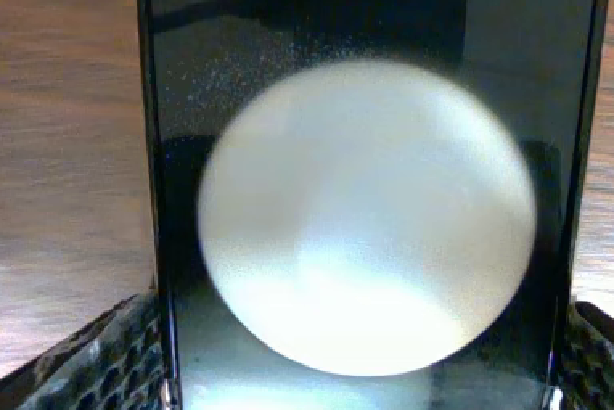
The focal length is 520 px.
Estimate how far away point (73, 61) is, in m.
0.085
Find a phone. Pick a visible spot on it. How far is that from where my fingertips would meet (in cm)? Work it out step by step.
Where the fingertips would meet: at (366, 327), depth ~ 9.5 cm
Phone: at (315, 10), depth ~ 7.3 cm
Ahead = object depth - fingertip depth = 7.3 - 9.5 = -2.2 cm
Right of the fingertips ~ -0.7 cm
Down from the fingertips ~ -5.2 cm
Straight-line distance = sqrt(ahead**2 + right**2 + down**2) = sqrt((-2.2)**2 + (-0.7)**2 + (-5.2)**2) = 5.7 cm
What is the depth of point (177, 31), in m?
0.074
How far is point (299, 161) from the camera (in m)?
0.078
